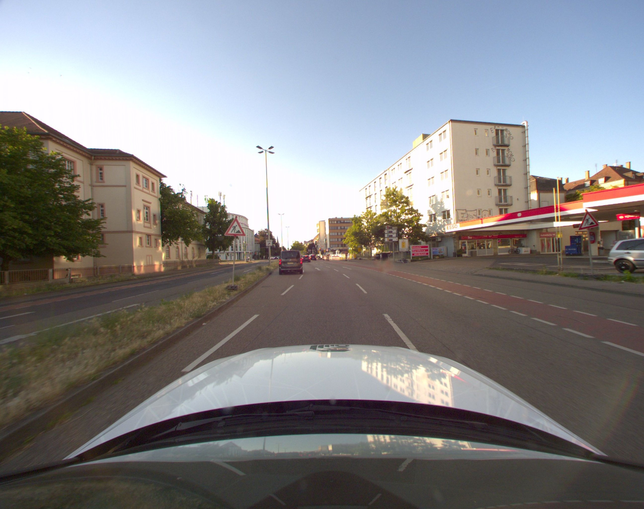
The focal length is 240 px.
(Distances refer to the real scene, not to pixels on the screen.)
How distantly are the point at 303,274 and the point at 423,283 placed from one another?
9.35 metres

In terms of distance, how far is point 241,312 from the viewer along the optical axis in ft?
21.4

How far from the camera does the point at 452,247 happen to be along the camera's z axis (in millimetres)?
33156

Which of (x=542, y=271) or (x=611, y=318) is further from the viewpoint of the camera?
(x=542, y=271)

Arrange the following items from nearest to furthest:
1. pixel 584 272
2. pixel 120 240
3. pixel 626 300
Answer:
pixel 626 300 < pixel 584 272 < pixel 120 240

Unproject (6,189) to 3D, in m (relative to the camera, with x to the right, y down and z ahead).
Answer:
(-17.54, -3.46, 13.22)

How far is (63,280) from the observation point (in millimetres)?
18733

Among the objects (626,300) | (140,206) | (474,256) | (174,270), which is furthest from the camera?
(174,270)

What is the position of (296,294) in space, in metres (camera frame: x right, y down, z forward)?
(-1.13, 1.54, 9.14)

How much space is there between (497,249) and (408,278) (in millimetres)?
27756

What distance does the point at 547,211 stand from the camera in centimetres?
2003

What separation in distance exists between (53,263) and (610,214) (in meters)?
48.4

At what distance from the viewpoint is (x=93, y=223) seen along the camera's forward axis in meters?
21.1

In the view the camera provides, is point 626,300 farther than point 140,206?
No

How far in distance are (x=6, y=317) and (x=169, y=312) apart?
6.35 meters

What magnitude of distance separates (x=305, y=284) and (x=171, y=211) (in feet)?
89.9

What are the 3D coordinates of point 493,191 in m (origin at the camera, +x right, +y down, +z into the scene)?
(23.25, -8.42, 33.48)

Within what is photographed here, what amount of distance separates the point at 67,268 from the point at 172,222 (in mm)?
11786

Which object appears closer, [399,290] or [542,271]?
[399,290]

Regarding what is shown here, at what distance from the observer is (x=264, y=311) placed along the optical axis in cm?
659

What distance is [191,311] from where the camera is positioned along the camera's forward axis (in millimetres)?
5853

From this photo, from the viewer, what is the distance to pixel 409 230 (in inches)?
1491

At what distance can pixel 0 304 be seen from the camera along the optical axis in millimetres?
10575
